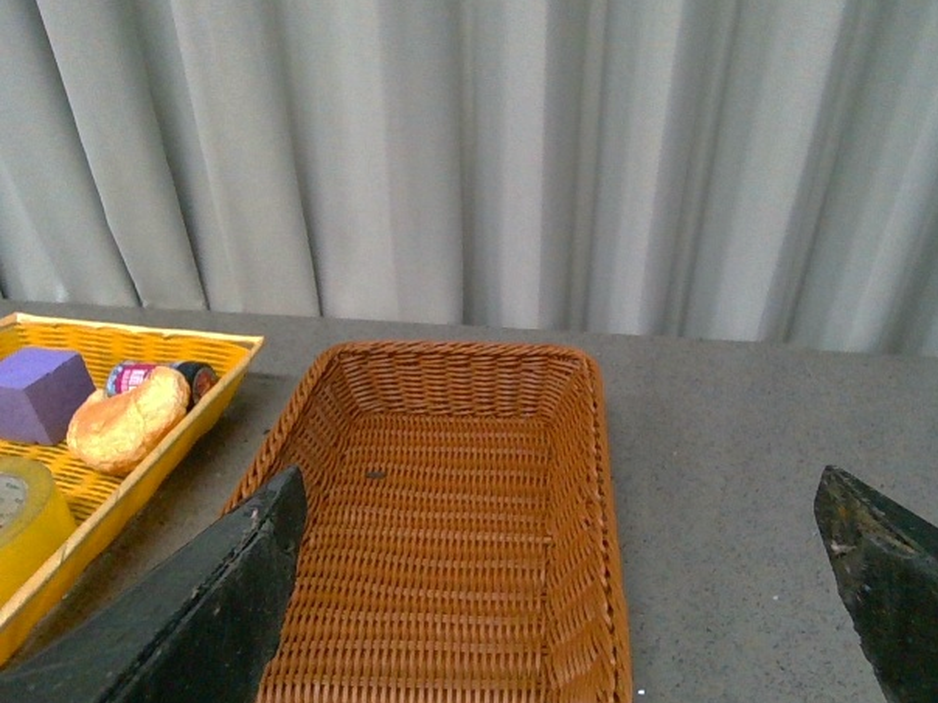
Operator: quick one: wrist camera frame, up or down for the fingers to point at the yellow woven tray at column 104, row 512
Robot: down
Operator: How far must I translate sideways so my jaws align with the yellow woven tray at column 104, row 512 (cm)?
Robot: left by 25.9 centimetres
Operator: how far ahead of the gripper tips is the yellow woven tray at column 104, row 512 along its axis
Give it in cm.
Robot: 20.6 centimetres
